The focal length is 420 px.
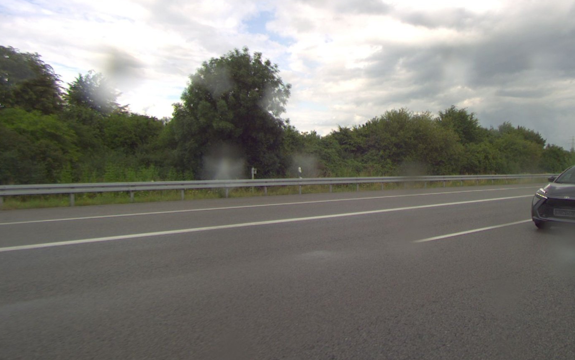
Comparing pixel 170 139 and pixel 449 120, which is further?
pixel 449 120

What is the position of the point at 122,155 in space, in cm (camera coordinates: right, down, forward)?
(-1278, -189, 3373)

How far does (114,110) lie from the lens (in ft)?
118

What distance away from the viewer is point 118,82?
42185 mm

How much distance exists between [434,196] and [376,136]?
989 inches

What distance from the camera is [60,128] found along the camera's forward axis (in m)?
27.5

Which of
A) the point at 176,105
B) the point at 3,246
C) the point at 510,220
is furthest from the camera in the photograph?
the point at 176,105

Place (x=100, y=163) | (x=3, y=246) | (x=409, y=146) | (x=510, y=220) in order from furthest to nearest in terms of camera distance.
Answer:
(x=409, y=146) → (x=100, y=163) → (x=510, y=220) → (x=3, y=246)

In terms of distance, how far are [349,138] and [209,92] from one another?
62.9 ft

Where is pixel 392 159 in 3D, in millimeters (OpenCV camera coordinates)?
(10462, -1943, 40621)

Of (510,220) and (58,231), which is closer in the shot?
(58,231)

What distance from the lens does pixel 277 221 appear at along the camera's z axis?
34.2 feet

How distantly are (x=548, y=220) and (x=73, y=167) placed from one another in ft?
88.1

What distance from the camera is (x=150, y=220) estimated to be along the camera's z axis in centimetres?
1056

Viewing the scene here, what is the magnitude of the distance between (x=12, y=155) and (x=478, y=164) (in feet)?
147

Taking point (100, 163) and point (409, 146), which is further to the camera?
point (409, 146)

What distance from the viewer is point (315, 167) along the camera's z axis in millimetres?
36144

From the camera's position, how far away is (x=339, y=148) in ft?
129

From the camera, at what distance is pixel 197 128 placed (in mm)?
26940

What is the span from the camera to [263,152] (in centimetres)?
3132

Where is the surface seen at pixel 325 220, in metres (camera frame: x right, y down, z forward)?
(0.98, 0.99, 10.70)

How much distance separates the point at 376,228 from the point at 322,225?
1253mm

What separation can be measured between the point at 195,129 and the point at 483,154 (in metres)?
36.6
